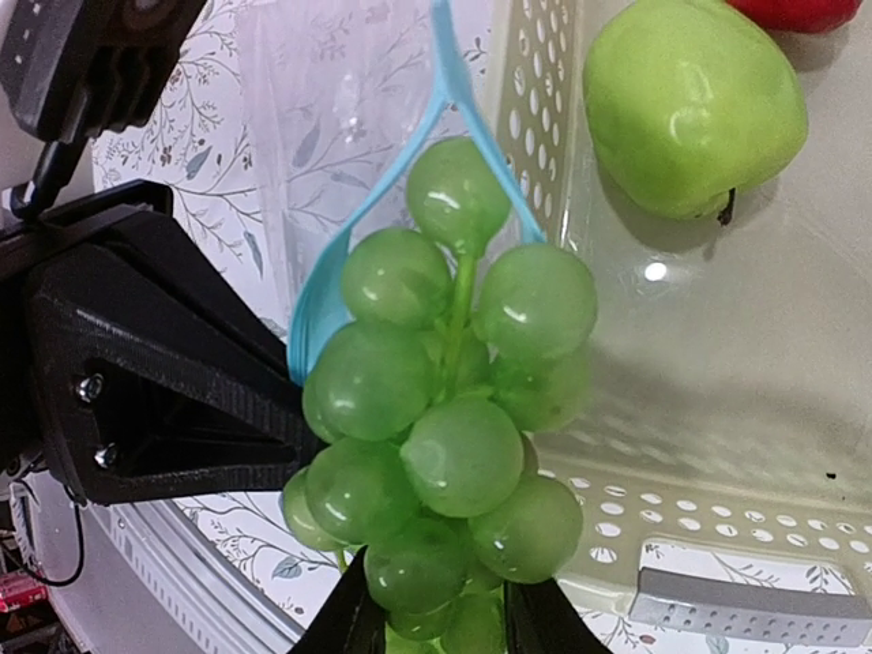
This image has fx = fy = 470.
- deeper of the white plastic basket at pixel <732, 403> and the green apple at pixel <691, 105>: The white plastic basket.
